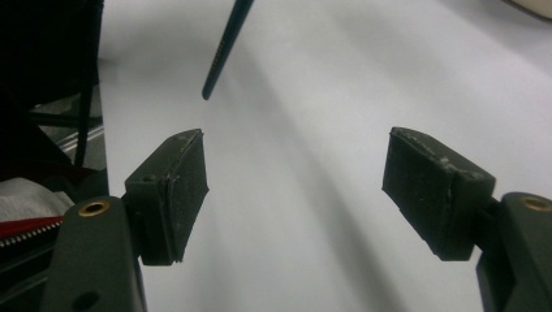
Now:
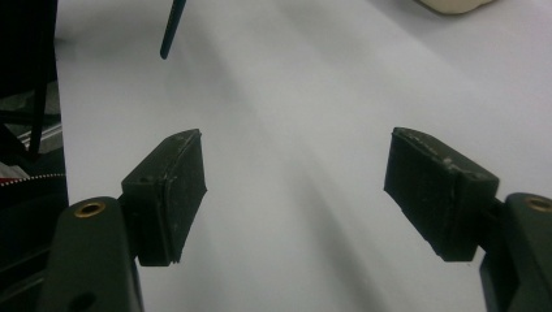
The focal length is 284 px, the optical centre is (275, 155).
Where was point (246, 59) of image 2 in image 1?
[302, 81]
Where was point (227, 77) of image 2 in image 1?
[281, 103]
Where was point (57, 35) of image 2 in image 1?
[100, 55]
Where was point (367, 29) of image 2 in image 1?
[448, 42]
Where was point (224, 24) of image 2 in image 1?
[274, 38]
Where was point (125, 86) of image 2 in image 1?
[169, 112]
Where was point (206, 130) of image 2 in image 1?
[261, 169]
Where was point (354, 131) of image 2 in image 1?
hidden
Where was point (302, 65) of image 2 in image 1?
[370, 89]
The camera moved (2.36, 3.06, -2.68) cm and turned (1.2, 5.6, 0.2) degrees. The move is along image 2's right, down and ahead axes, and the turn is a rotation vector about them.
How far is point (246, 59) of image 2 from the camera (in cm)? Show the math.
Match in image 1: (302, 81)
Lens distortion: small
Corrected for the turn = (302, 81) rotated by (-1.2, -5.6, -0.2) degrees = (274, 88)
Shift in y = 88 - 59 = 29 px
Pixels from centre = 88 - 155 = -67 px
Depth = (focal length * move down - pixels from centre * move ahead) / shift = (284 * 3.06 - (-67) * (-2.68)) / 29 = (869.04 - 179.56) / 29 = 689.48 / 29 = 23.8 cm
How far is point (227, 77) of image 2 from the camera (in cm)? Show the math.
Match in image 1: (281, 103)
Lens distortion: small
Corrected for the turn = (281, 103) rotated by (-1.2, -5.6, -0.2) degrees = (253, 109)
Shift in y = 109 - 77 = 32 px
Pixels from centre = 109 - 155 = -46 px
Depth = (focal length * move down - pixels from centre * move ahead) / shift = (284 * 3.06 - (-46) * (-2.68)) / 32 = (869.04 - 123.28) / 32 = 745.76 / 32 = 23.3 cm
